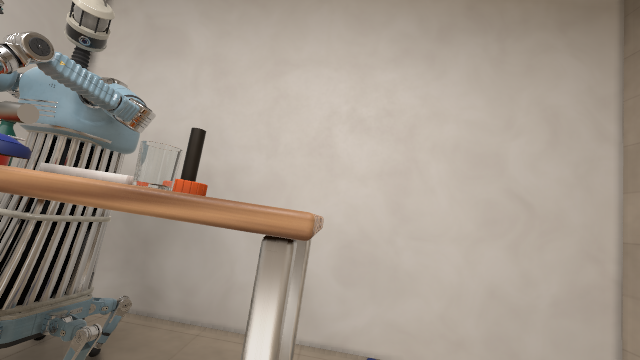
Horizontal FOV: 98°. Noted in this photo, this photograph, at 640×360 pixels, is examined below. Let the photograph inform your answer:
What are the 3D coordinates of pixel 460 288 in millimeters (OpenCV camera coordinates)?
(856, 661, 1685)

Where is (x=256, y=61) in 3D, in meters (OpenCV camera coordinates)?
(-0.449, -0.838, 1.956)

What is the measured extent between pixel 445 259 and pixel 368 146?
85.6 cm

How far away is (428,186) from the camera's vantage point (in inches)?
70.08

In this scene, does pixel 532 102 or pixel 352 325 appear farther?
pixel 532 102

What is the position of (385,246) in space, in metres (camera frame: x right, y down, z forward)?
(0.412, 0.418, 1.739)

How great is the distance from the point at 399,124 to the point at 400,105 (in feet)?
0.438

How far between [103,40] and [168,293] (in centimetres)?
143.7

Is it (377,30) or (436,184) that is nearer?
(436,184)

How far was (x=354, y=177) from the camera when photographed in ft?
5.935

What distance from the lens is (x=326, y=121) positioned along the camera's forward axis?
187.1 centimetres

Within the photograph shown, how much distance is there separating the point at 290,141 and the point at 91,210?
3.624ft

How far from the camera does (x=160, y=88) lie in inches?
77.09

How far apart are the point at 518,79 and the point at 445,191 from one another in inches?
36.18

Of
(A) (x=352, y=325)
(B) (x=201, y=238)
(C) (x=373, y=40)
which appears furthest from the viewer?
(C) (x=373, y=40)

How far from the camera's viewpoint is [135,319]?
167.9cm

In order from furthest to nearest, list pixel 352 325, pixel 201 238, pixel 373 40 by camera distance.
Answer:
pixel 373 40 > pixel 201 238 > pixel 352 325

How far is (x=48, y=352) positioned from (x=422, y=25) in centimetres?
277.1

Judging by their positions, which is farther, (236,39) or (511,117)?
(236,39)

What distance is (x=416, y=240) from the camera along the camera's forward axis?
1.736 m

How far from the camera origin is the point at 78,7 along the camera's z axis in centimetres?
109.3

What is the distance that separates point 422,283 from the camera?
1698 mm

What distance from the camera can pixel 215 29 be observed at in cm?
200.5
